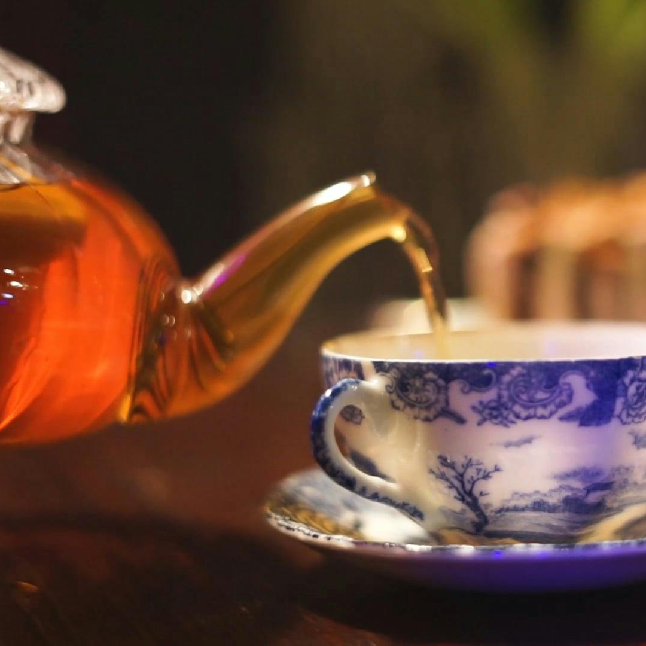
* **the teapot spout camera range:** 0.389 m.
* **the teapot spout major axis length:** 0.084 m.
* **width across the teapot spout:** 0.025 m.
